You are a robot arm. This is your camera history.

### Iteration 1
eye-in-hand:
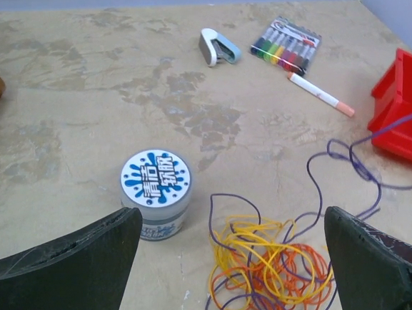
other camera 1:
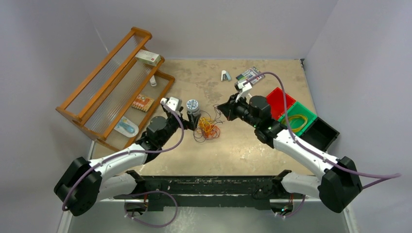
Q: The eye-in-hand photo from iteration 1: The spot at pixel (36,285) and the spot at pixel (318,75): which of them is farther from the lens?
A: spot at pixel (318,75)

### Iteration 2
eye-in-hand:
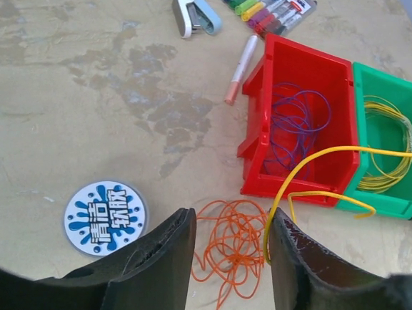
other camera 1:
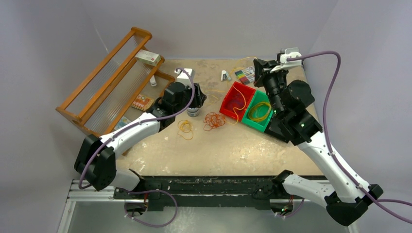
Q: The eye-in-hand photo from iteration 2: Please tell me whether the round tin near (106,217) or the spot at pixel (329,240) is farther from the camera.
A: spot at pixel (329,240)
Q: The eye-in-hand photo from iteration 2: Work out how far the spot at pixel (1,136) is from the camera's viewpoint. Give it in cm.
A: 32.0
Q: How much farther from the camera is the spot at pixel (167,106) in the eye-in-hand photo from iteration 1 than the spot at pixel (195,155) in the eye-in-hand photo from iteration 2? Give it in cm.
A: 5.7
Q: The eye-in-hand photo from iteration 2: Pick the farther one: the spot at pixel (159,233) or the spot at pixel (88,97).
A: spot at pixel (88,97)
